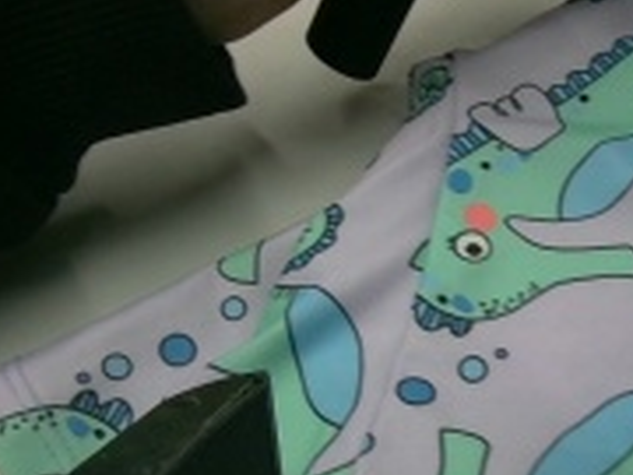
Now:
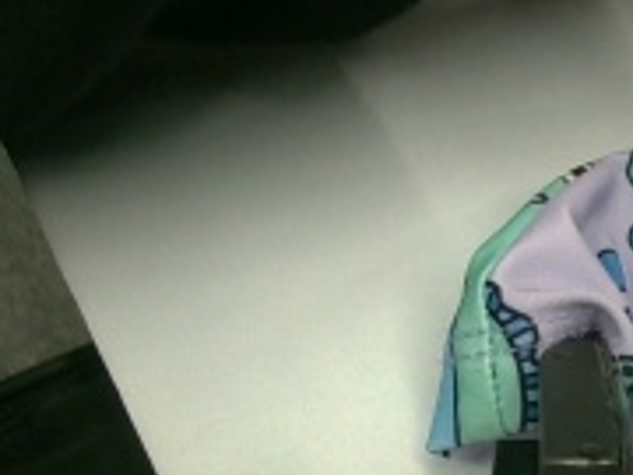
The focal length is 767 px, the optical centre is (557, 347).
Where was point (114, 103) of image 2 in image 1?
out of view
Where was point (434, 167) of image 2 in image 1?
[116, 312]
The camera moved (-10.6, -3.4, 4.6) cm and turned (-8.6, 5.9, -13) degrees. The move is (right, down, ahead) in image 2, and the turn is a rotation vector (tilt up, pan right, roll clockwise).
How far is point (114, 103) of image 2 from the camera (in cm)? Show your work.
Same point in image 1: out of view, so can't triangulate
Depth by eye ≈ 13.7 cm
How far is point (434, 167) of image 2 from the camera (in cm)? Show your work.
Same point in image 1: (116, 312)
Lens distortion: small
Without the rotation = (116, 312) rotated by (8.6, -5.9, 13) degrees = (24, 71)
Parallax in x = 24 - 434 = -410 px
Pixels from centre = 24 - 557 = -533 px
Depth = (focal length · move right - pixels from centre · move ahead) / parallax = (767 · (-10.6) - (-533) · 4.6) / (-410) = (-8130.2 - (-2451.8)) / (-410) = -5678.4 / (-410) = 13.8 cm
